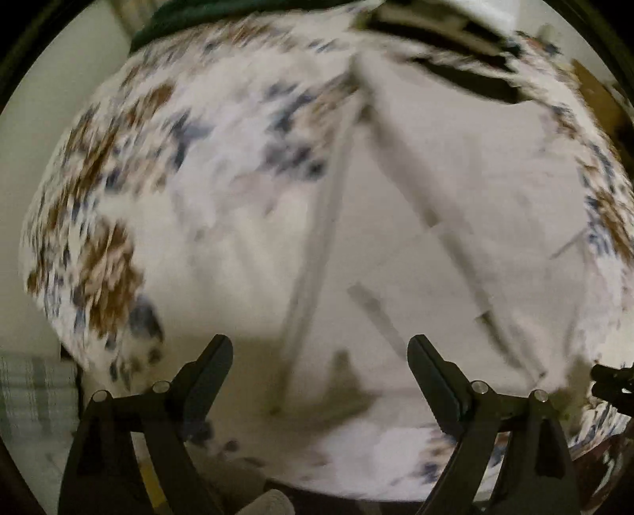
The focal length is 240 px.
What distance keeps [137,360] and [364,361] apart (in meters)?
0.232

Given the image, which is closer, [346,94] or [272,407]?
[272,407]

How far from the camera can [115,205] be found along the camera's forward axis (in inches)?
9.39

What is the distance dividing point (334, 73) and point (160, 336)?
0.399 metres

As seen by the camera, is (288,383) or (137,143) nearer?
(288,383)

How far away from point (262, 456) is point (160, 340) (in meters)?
0.151

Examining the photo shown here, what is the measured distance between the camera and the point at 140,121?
277mm

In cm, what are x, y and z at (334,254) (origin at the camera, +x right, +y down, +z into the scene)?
(1.2, -1.3, 20.2)

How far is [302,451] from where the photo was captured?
7.07 inches

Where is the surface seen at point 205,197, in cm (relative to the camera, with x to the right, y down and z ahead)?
(-11.7, -7.4, 22.1)

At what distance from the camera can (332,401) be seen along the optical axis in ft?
0.596

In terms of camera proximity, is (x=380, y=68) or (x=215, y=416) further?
(x=380, y=68)

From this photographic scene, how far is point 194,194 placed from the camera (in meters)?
0.223

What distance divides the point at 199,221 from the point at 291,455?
9.56 inches

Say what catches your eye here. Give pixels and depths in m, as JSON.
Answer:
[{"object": "floral blanket", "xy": [131, 190], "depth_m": 0.240}, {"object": "pale beige garment", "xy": [436, 222], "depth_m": 0.200}]

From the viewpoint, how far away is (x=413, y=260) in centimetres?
19.7

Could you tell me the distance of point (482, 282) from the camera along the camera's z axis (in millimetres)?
189

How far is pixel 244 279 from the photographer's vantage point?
0.672 ft
